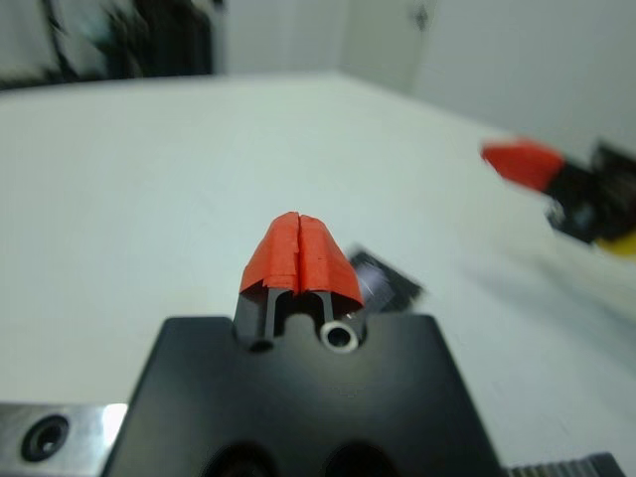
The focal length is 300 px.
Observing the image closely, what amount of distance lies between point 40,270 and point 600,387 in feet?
1.16

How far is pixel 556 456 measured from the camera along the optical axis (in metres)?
0.15

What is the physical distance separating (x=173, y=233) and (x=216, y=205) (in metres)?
0.05

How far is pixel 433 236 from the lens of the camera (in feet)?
0.91

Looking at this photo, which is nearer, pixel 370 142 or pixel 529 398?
pixel 529 398

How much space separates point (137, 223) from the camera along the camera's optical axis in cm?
22.4

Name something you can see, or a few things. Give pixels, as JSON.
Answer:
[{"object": "lid", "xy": [388, 284]}]

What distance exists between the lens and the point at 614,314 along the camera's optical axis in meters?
0.24

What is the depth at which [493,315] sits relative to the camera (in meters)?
0.21

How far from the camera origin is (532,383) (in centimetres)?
17.6

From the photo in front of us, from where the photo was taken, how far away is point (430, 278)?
0.23m

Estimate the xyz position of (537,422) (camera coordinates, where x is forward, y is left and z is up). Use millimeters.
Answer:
(158, -128, -93)

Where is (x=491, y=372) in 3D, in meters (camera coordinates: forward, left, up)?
(0.178, -0.114, -0.072)

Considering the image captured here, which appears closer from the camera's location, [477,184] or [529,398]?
[529,398]

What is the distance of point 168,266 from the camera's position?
199 millimetres

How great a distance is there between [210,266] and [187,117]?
0.29 m

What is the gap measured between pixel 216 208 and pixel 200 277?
0.263 ft

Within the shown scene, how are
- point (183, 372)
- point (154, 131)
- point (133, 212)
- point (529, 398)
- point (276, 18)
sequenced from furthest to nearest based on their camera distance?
point (276, 18) > point (154, 131) > point (133, 212) > point (529, 398) > point (183, 372)
